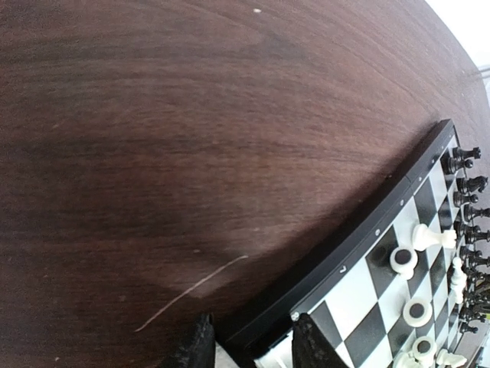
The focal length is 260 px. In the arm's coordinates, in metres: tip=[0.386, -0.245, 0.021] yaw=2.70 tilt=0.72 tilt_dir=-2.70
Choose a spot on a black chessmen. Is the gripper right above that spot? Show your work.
Black chessmen: pixel (467, 185)
Going straight down, the gripper lands at: (253, 324)
Error right in the image ~ 0.242 m
Error up in the image ~ 0.070 m
Image right, in the arm's axes = (cos(yaw), sin(yaw)) = (cos(2.70), sin(2.70)) = (-0.904, 0.427)
Image up, in the arm's axes = (-sin(yaw), cos(yaw)) = (-0.427, -0.904)
Move = error right * image right + error up * image up = 0.242 * (-0.904, 0.427) + 0.070 * (-0.427, -0.904) = (-0.249, 0.040) m
Target = tip + move = (0.386, -0.245) + (-0.249, 0.040) = (0.137, -0.205) m
Distance to move = sqrt((-0.249)**2 + 0.040**2) = 0.252 m
Lined up (within 0.02 m)? 0.252 >= 0.02, so no
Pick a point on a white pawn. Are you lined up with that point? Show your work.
White pawn: pixel (424, 238)
Going straight down, the gripper lands at: (253, 324)
Error right in the image ~ 0.127 m
Error up in the image ~ 0.027 m
Image right, in the arm's axes = (cos(yaw), sin(yaw)) = (cos(2.70), sin(2.70)) = (-0.904, 0.427)
Image up, in the arm's axes = (-sin(yaw), cos(yaw)) = (-0.427, -0.904)
Move = error right * image right + error up * image up = 0.127 * (-0.904, 0.427) + 0.027 * (-0.427, -0.904) = (-0.126, 0.030) m
Target = tip + move = (0.386, -0.245) + (-0.126, 0.030) = (0.260, -0.215) m
Distance to move = sqrt((-0.126)**2 + 0.030**2) = 0.130 m
Lined up (within 0.02 m)? 0.130 >= 0.02, so no
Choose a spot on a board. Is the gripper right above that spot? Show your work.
Board: pixel (356, 297)
Going straight down, the gripper lands at: (253, 324)
Error right in the image ~ 0.058 m
Error up in the image ~ 0.002 m
Image right, in the arm's axes = (cos(yaw), sin(yaw)) = (cos(2.70), sin(2.70)) = (-0.904, 0.427)
Image up, in the arm's axes = (-sin(yaw), cos(yaw)) = (-0.427, -0.904)
Move = error right * image right + error up * image up = 0.058 * (-0.904, 0.427) + 0.002 * (-0.427, -0.904) = (-0.053, 0.023) m
Target = tip + move = (0.386, -0.245) + (-0.053, 0.023) = (0.333, -0.222) m
Distance to move = sqrt((-0.053)**2 + 0.023**2) = 0.058 m
Lined up (within 0.02 m)? 0.058 >= 0.02, so no
